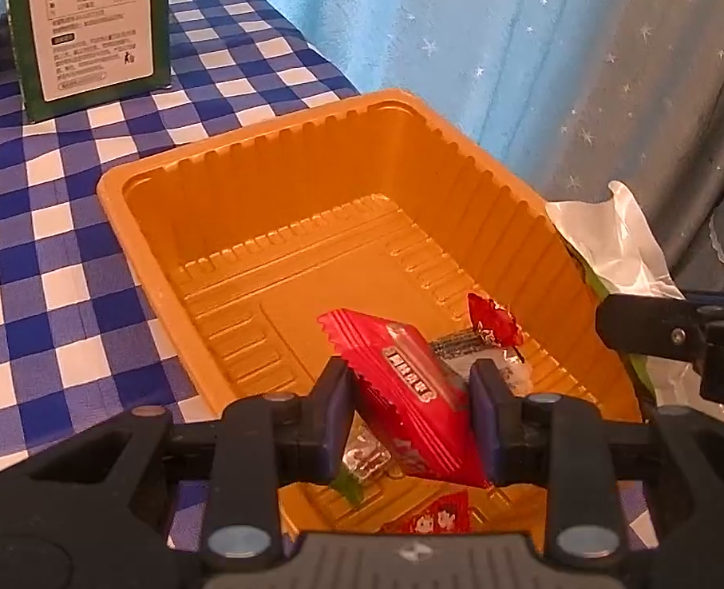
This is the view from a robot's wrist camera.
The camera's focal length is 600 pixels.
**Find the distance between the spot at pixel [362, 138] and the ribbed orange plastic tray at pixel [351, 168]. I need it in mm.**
It comes to 20 millimeters.

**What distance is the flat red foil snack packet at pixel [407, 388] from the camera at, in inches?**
It's 5.5 inches away.

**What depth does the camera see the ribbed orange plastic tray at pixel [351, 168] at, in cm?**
About 37.8 centimeters.

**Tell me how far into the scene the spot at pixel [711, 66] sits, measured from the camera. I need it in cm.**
About 86.8 centimeters.

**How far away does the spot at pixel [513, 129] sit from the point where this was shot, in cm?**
102.1 centimeters.

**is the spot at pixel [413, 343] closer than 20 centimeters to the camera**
yep

